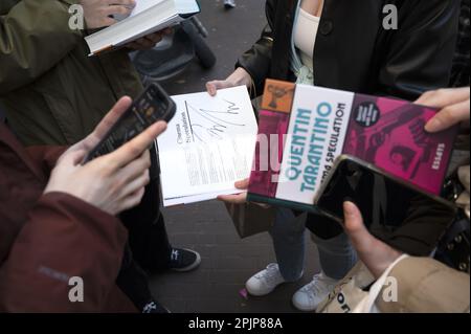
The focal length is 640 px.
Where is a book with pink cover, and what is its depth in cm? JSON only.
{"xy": [335, 134], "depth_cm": 77.9}
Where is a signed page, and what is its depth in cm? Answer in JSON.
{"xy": [207, 146], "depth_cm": 95.4}
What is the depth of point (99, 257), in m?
0.713
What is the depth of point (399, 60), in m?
0.886
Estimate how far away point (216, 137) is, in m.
0.965
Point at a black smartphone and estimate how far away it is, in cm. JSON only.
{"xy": [386, 205], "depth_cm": 78.1}
